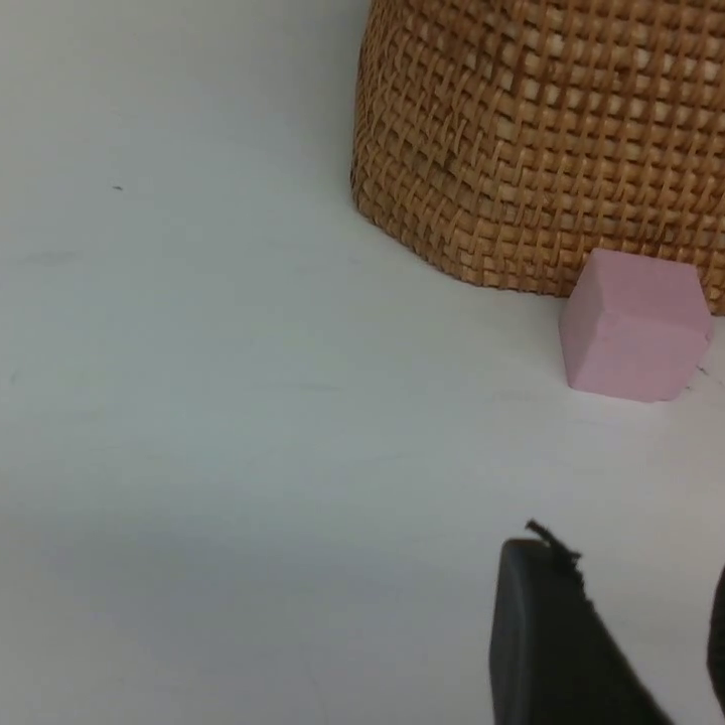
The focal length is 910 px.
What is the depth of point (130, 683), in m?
0.207
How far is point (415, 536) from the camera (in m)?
0.250
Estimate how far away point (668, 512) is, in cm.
27.0
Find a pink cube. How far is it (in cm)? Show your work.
Position in the image: (632, 327)
Opposite edges: (562, 314), (709, 341)
Size in pixels = sqrt((709 - 562)**2 + (341 - 314)**2) = 149 px
Real size ~ 5.1 cm
Distance = focal length * real size / size in pixels = 910 * 5.1 / 149 = 31.1 cm
